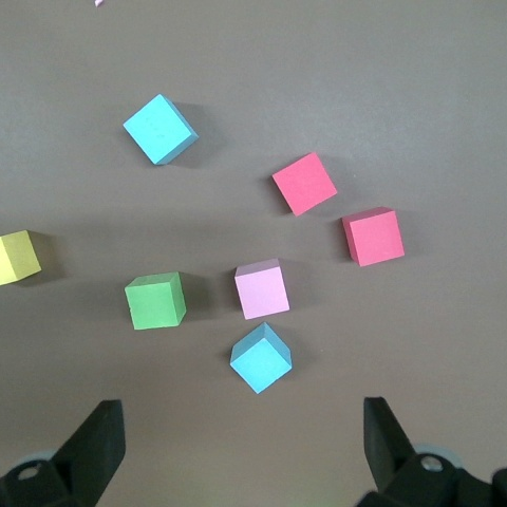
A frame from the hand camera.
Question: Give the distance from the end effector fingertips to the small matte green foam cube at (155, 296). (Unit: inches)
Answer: 15.3 inches

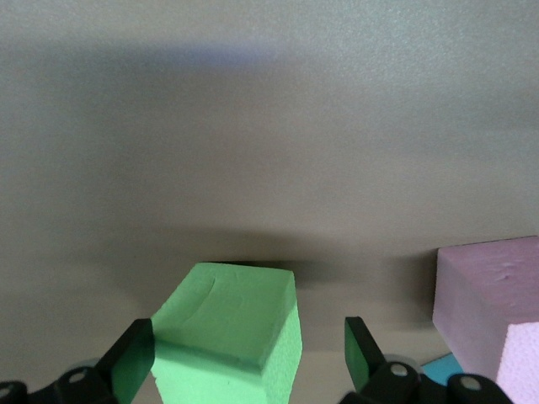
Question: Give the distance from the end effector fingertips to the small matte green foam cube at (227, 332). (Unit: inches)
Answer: 0.9 inches

